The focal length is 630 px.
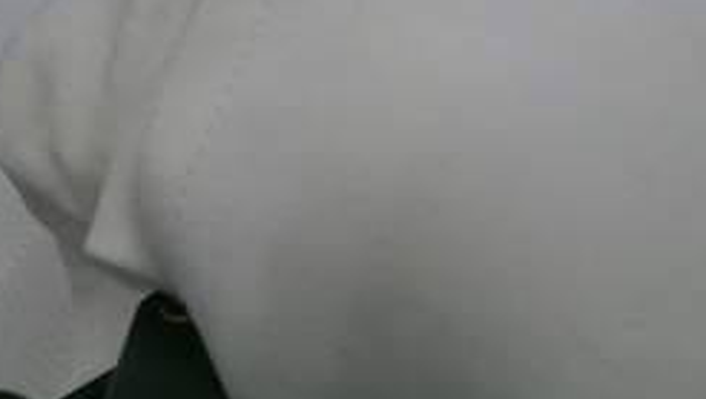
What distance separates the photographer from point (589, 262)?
0.213 feet

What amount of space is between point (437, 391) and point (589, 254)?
0.067 ft

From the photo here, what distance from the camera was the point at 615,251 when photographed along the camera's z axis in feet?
0.21

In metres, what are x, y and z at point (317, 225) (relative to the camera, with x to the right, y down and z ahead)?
(-0.004, 0.003, 0.068)

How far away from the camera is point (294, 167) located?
0.226 ft

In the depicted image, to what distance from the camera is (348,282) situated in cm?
6.7

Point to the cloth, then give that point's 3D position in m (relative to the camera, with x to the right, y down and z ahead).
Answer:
(463, 190), at (0.011, -0.001, 0.066)

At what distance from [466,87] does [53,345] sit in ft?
0.82

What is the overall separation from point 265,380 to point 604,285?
0.119ft

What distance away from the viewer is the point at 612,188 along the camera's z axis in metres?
0.07

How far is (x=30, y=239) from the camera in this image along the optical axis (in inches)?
11.04

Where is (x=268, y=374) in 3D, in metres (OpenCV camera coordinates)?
(-0.010, 0.019, 0.069)

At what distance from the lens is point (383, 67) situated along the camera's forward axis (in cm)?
7.0

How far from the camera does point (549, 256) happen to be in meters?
0.07

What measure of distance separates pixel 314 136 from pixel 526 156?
0.073ft
